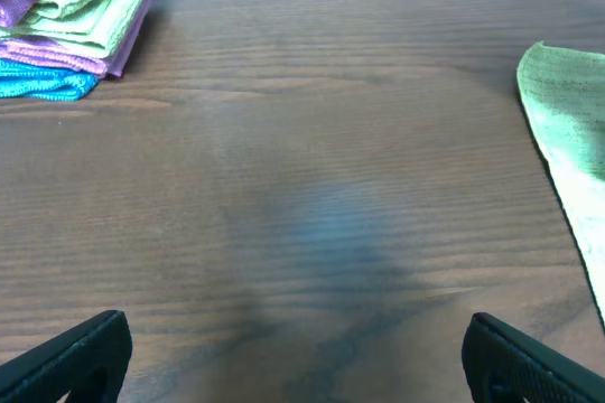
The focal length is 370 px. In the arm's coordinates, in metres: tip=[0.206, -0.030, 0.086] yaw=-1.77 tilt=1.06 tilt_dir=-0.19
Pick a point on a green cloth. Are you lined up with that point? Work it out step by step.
Green cloth: pixel (87, 31)
Going straight down, the gripper lands at: (291, 386)
Offset right in the picture ≈ -0.148 m
Offset up in the picture ≈ 0.218 m
Picture right, in the arm's axes = (cos(yaw), sin(yaw)) = (cos(-1.77), sin(-1.77)) = (-0.198, -0.980)
Picture up, in the arm's axes = (-sin(yaw), cos(yaw)) = (0.980, -0.198)
Move = offset right × picture right + offset up × picture up = -0.148 × (-0.198, -0.980) + 0.218 × (0.980, -0.198) = (0.243, 0.102) m
New position = tip + move = (0.206, -0.030) + (0.243, 0.102) = (0.449, 0.072) m
Distance to move = √(0.243² + 0.102²) = 0.264 m
Lined up (within 0.02 m)? 0.264 ≥ 0.02, so no
